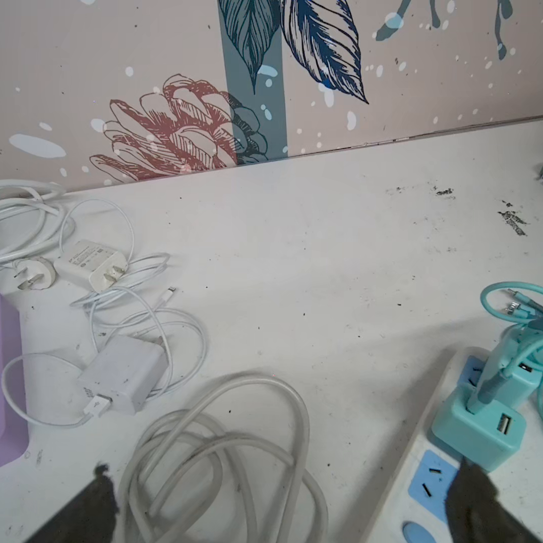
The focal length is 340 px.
Prompt: Which side, left or right, should the arm veer to deliberately nudge the white power strip?
Response: right

Prompt: If the photo were rotated a quarter turn counterclockwise, would the white power strip end up nearer the bottom or top?
Response: top

